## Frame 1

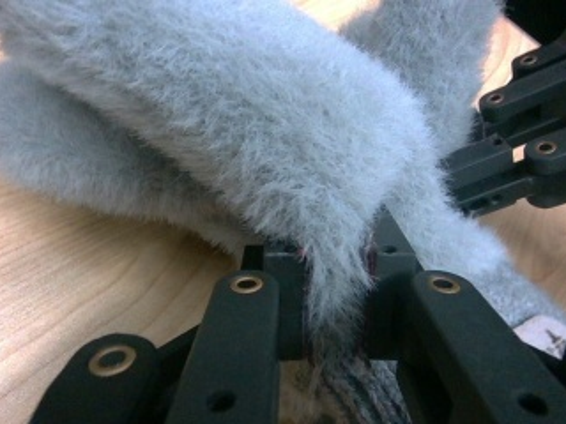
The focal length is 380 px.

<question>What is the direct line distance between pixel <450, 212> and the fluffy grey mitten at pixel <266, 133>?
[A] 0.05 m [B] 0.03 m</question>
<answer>A</answer>
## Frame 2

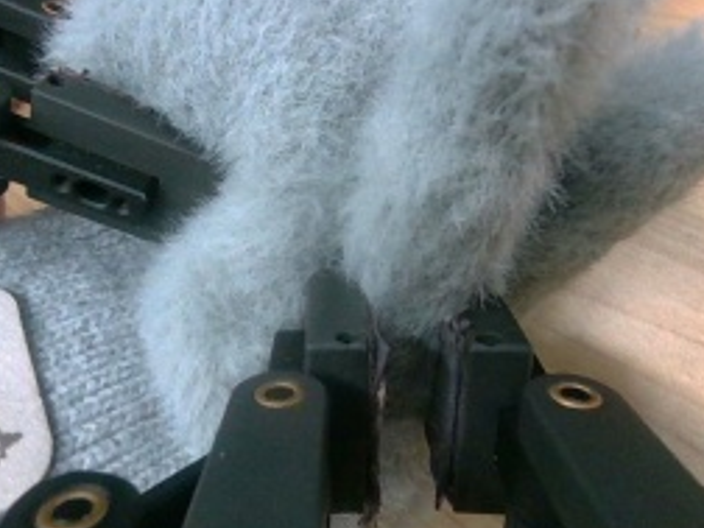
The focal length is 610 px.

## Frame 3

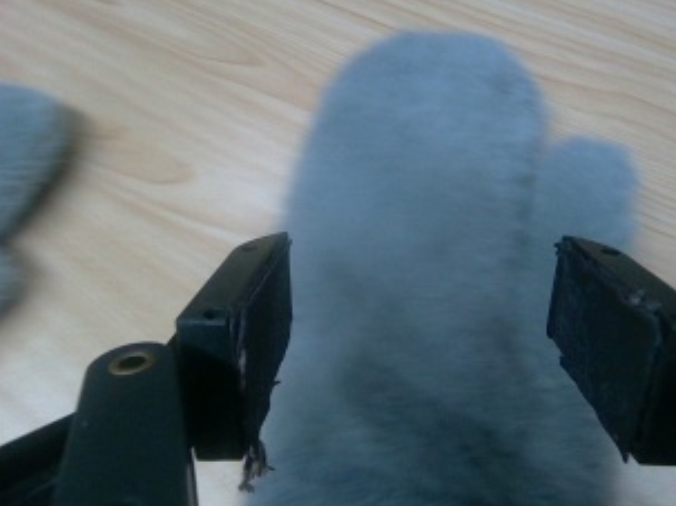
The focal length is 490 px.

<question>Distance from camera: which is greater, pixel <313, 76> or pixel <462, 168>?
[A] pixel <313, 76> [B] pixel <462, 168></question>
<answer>A</answer>
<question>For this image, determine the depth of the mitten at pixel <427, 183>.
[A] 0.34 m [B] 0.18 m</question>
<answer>B</answer>
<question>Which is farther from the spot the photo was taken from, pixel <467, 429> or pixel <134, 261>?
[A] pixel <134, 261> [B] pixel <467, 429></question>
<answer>A</answer>
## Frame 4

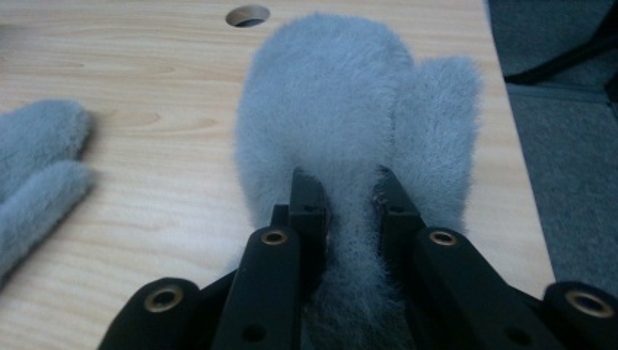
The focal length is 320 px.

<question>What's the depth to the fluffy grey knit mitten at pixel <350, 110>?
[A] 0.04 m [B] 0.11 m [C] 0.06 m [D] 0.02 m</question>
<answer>B</answer>
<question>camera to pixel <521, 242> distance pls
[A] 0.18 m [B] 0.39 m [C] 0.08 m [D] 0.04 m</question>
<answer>A</answer>
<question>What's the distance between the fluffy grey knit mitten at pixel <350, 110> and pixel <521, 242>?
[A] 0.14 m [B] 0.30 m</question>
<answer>A</answer>
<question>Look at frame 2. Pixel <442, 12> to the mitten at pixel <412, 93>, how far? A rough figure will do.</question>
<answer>0.01 m</answer>
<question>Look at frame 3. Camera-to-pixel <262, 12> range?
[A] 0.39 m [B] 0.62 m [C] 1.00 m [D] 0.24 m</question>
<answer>D</answer>
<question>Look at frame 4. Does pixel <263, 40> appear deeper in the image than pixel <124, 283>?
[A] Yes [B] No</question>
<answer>A</answer>
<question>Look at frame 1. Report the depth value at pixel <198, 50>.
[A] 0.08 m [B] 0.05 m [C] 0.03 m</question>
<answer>A</answer>
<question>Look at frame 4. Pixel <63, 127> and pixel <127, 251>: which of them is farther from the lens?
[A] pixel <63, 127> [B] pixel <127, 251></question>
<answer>A</answer>
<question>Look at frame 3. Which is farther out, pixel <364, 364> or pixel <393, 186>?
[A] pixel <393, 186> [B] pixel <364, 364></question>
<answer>A</answer>
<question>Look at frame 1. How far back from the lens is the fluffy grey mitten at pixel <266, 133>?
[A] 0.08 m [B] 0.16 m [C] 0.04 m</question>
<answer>A</answer>
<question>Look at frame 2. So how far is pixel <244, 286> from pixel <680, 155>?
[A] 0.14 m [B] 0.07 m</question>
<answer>B</answer>
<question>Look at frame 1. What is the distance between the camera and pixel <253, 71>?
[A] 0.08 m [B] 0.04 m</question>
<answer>A</answer>
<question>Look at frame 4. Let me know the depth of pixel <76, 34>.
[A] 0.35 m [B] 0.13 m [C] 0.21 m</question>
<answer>A</answer>
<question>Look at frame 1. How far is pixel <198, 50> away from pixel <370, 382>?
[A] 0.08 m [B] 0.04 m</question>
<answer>A</answer>
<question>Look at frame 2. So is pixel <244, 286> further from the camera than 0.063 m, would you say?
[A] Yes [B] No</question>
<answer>A</answer>
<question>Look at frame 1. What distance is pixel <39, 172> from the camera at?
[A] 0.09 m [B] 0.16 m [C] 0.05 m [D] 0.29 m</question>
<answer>A</answer>
